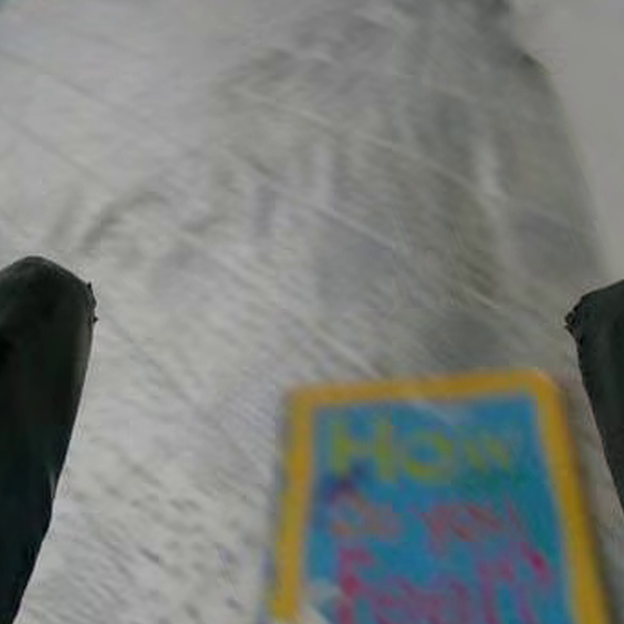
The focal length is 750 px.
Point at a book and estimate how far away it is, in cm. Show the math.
Location: (435, 572)
Edge pixels: (277, 534), (592, 541)
Apparent size = √((592 - 277)² + (541 - 534)²) = 315 px
Physical size ≈ 16.7 cm
Distance from the camera = focal length × physical size / apparent size = 750 × 16.7 / 315 = 39.8 cm
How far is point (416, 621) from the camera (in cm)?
37.2
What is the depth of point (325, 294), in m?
0.569
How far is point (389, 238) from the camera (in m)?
0.594
